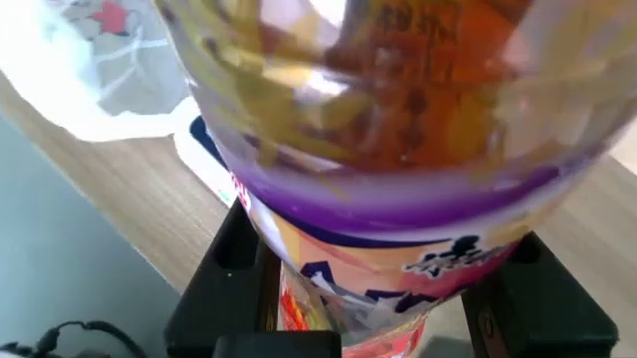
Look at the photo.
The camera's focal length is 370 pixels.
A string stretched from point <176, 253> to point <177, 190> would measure 2.6 in.
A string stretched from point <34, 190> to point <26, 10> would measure 33.6 in.
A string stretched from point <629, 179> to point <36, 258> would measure 51.3 in.
